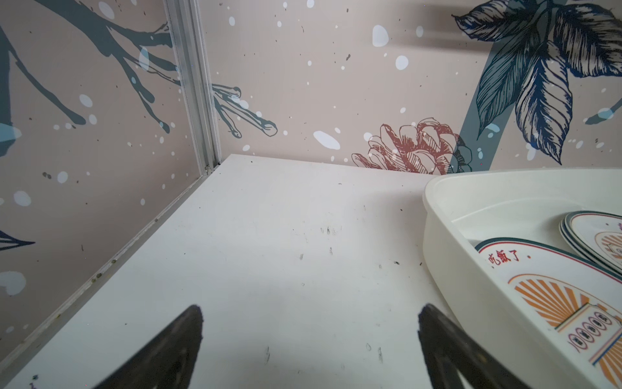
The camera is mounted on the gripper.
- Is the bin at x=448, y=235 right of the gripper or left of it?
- right
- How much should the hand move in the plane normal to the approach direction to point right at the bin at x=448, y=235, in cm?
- right by 13 cm, then down by 4 cm
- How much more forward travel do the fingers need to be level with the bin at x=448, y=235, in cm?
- 10 cm
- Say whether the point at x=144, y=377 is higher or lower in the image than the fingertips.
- lower
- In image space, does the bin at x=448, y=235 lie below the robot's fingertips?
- no
